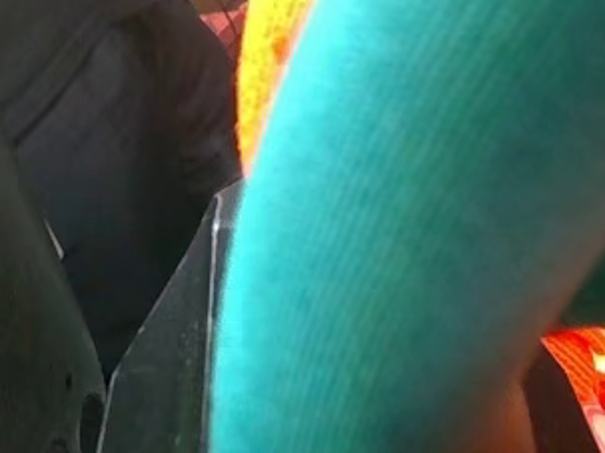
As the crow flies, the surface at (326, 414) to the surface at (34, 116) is 19 in.
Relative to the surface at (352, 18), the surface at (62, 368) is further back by 8 in.
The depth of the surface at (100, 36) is 21 in.
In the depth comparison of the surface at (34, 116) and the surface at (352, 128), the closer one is the surface at (352, 128).
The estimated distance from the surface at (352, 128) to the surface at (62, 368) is 9 in.
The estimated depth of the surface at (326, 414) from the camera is 2 in.
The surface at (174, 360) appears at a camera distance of 3 in.
